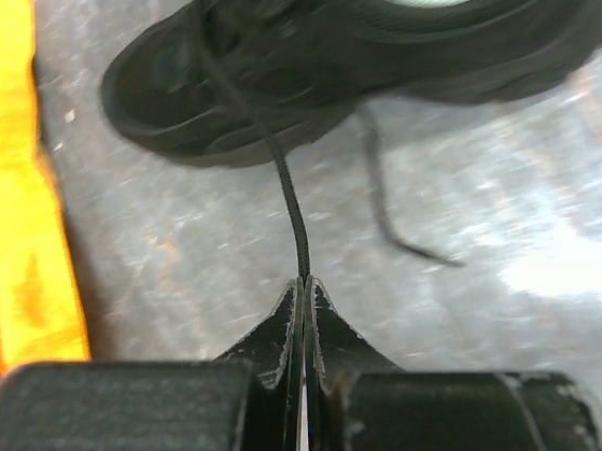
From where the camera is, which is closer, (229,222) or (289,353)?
(289,353)

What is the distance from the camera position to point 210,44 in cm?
20.3

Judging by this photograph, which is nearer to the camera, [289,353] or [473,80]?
[289,353]

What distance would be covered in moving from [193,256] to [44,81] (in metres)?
0.194

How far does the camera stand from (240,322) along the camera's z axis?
11.64 inches

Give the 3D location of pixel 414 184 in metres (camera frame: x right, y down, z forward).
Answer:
(0.068, -0.024, 0.253)

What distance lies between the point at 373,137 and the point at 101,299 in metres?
0.245

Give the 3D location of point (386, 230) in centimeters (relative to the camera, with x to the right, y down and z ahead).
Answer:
(5.2, 0.3, 26.0)

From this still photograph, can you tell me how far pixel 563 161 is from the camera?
0.226m

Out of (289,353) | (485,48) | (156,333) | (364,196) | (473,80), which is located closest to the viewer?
(289,353)

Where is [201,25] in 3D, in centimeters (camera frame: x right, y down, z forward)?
(-4.7, -9.5, 20.2)

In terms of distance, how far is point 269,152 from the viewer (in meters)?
0.262

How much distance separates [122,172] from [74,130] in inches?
2.25

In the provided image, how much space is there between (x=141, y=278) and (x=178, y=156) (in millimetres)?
111

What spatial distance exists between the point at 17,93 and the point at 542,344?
1.345ft

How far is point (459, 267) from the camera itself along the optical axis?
246mm

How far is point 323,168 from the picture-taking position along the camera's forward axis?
271mm

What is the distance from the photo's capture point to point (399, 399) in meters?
0.032

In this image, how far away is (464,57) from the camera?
0.175 m

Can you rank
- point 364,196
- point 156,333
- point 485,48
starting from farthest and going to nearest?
point 156,333 → point 364,196 → point 485,48

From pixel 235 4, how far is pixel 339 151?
0.109 m

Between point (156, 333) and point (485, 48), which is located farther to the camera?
point (156, 333)

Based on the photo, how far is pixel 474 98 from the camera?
0.231 meters
